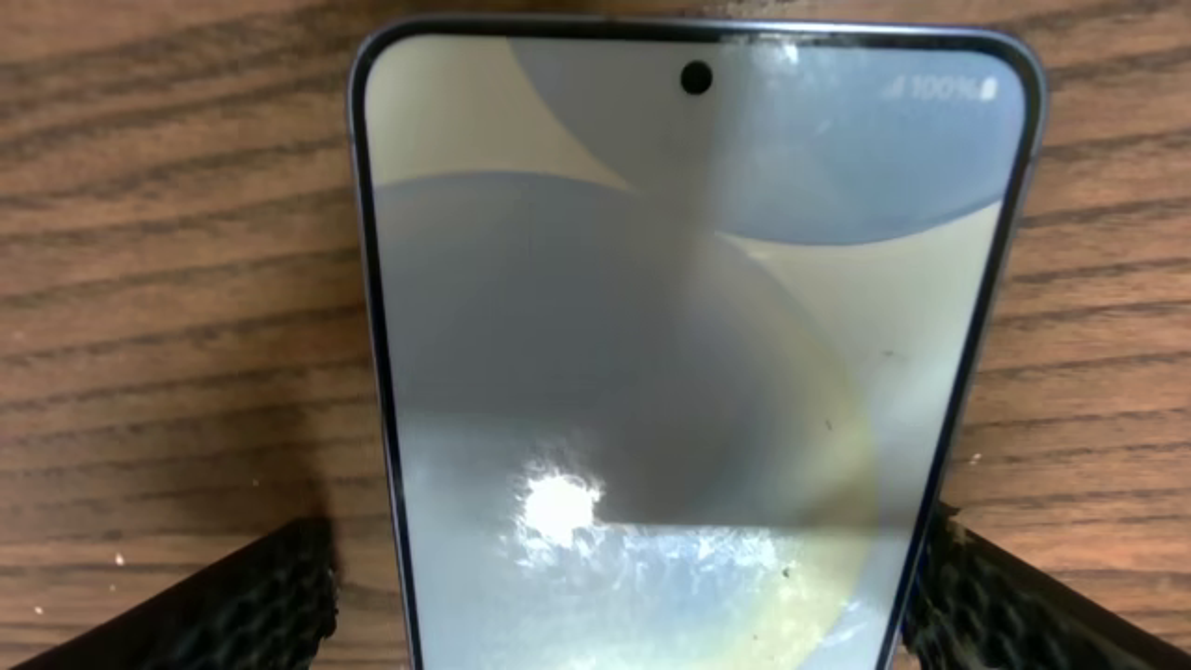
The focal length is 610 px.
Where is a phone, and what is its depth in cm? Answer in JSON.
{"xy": [689, 205], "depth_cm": 7.1}
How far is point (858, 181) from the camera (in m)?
0.070
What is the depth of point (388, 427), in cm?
8.5
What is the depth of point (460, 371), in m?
0.080
